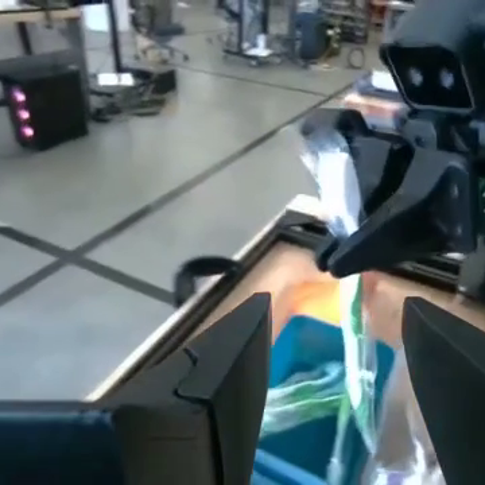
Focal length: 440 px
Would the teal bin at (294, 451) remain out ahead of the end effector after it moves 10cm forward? yes
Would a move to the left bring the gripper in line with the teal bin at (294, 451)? yes
